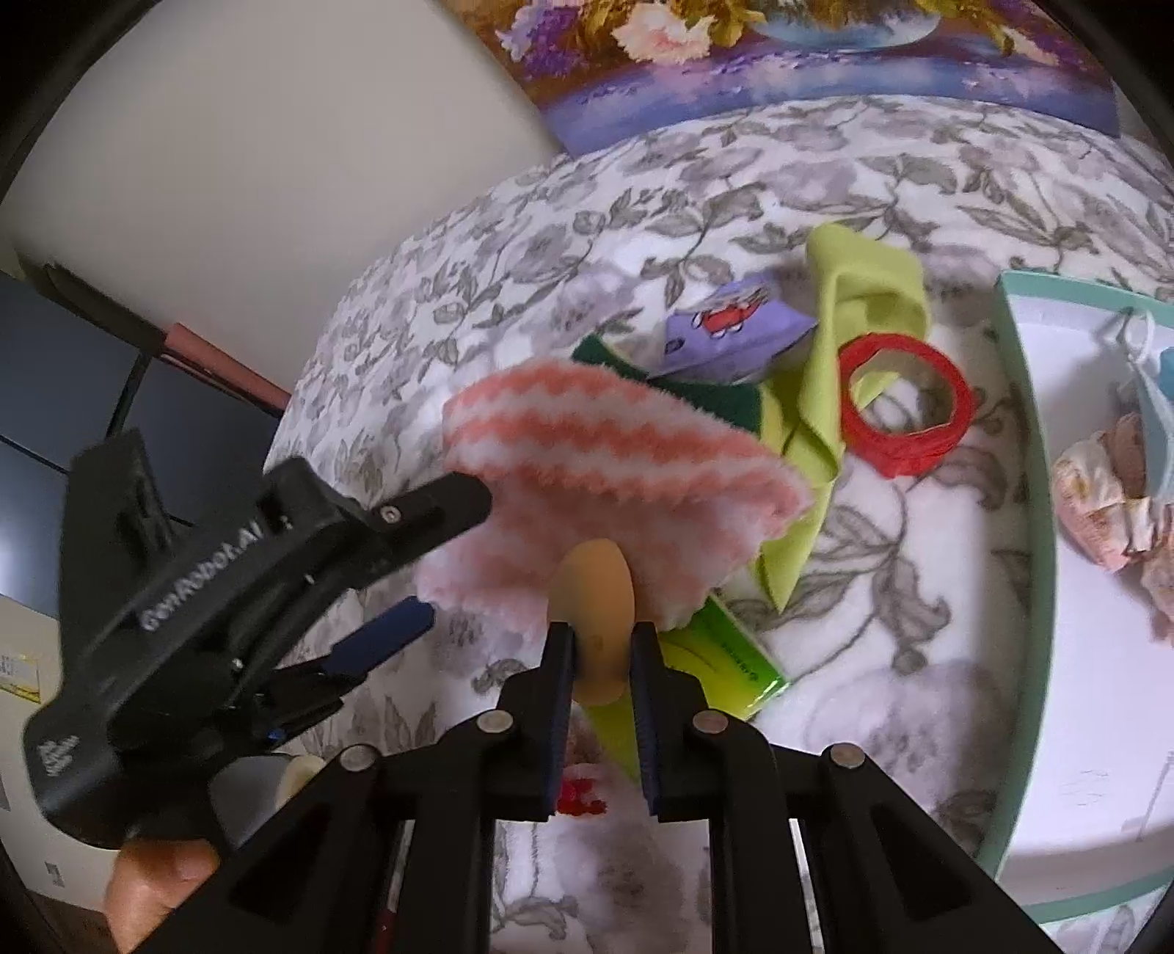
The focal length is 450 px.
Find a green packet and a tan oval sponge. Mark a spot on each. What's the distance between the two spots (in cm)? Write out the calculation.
Green packet: at (711, 647), depth ≈ 13.9 cm
Tan oval sponge: at (593, 594), depth ≈ 12.0 cm
Difference across the image ≈ 4.4 cm
Depth difference = 13.9 - 12.0 = 1.9 cm
Total distance = sqrt(difference across the image^2 + depth difference^2) = sqrt(4.4^2 + 1.9^2) = 4.8 cm
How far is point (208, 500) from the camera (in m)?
0.987
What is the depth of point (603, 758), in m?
0.167
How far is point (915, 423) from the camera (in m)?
0.142
